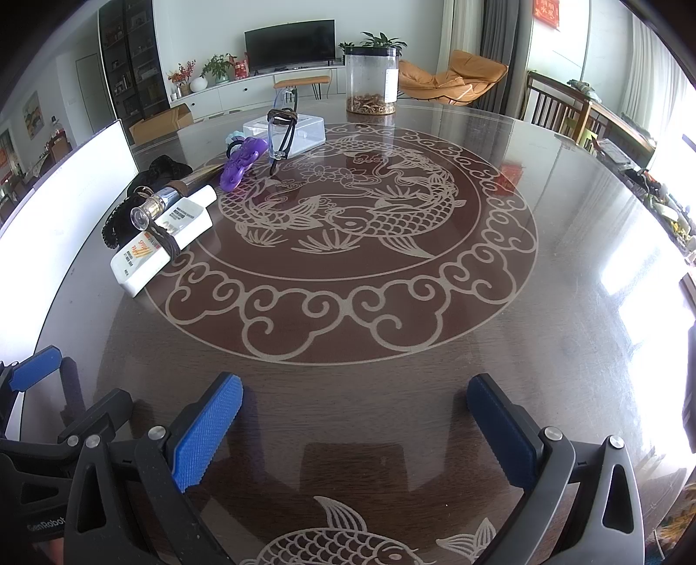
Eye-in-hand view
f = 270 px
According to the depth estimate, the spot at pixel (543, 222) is 19.3 centimeters from the camera.
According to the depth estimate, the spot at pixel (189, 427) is 6.8 centimeters from the camera.
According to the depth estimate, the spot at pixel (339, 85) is 196.3 centimeters from the camera.
